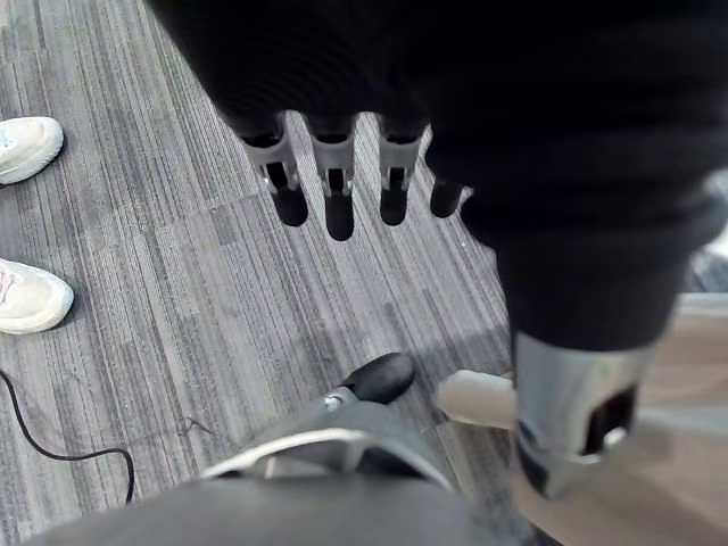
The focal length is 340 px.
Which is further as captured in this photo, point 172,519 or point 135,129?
point 135,129

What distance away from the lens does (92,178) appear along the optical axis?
60.4cm

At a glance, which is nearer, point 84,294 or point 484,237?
point 484,237

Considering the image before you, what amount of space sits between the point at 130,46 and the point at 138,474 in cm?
76.6

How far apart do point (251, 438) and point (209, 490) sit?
16.62 inches

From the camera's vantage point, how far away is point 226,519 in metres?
0.124

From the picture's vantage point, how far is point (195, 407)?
1.728 ft

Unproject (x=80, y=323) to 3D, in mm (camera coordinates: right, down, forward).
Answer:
(-464, 63, 549)

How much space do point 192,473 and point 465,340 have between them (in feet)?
1.500

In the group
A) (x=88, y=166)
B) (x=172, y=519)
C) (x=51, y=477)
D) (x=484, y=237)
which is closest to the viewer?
(x=484, y=237)

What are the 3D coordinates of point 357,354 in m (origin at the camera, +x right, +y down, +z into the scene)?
(-0.023, 0.112, 0.547)

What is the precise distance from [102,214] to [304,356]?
42.5cm

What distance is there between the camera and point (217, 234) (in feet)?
1.917

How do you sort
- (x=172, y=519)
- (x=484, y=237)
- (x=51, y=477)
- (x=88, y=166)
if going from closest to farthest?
1. (x=484, y=237)
2. (x=172, y=519)
3. (x=51, y=477)
4. (x=88, y=166)

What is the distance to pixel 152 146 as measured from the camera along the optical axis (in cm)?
61.8

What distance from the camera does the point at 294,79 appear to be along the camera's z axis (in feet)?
0.227

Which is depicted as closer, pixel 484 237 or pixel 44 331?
pixel 484 237

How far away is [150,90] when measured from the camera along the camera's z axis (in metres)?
0.642

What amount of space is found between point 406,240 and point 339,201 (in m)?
0.432

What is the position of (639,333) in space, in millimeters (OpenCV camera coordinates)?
(48, 9, 61)

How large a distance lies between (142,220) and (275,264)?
0.793 feet

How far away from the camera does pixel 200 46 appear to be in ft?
0.208

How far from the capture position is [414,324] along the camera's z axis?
55.8 centimetres
